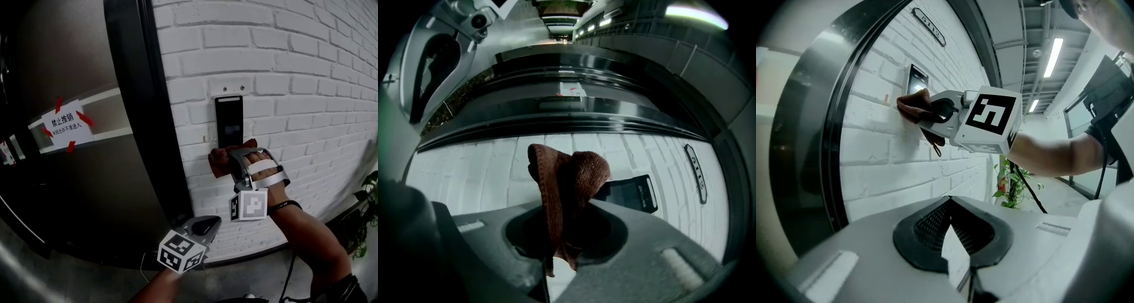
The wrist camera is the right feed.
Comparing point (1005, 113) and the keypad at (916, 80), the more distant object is the keypad at (916, 80).
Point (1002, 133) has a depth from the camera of 9 centimetres.
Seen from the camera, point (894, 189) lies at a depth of 21 centimetres.
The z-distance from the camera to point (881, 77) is 17 centimetres.
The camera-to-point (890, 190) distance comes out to 20 centimetres.
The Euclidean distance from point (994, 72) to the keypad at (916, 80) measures 305 centimetres.
